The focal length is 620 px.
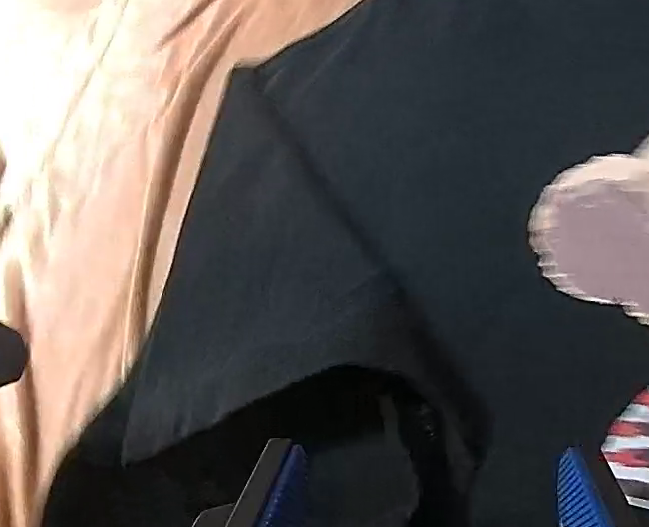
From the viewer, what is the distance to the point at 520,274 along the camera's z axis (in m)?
0.190

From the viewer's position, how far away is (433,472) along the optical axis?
0.565 ft

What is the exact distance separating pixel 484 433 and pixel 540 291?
0.048 m

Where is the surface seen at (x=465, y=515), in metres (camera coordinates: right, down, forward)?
(0.039, 0.073, 0.164)

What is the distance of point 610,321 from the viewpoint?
16.7cm

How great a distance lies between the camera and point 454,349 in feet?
0.622

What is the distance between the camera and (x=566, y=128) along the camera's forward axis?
20.4 centimetres

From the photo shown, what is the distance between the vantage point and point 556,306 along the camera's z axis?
0.587ft

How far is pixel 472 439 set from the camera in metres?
0.173

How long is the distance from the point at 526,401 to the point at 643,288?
49 mm

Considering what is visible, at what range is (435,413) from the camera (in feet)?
0.583

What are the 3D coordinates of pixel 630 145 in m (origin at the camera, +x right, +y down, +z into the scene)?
(0.101, -0.041, 0.186)

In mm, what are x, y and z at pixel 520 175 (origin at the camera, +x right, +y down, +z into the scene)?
(67, -31, 206)

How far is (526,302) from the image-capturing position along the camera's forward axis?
18.5 centimetres

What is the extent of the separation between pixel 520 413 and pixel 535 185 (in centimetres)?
7.9
